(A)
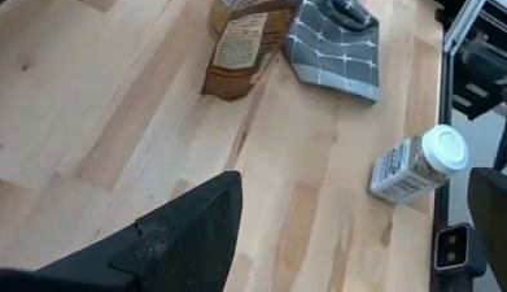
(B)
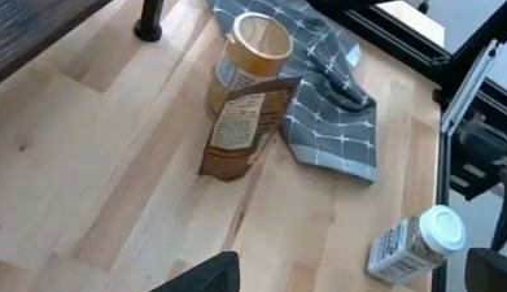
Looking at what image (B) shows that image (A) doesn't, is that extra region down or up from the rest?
up

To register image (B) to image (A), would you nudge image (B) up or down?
up

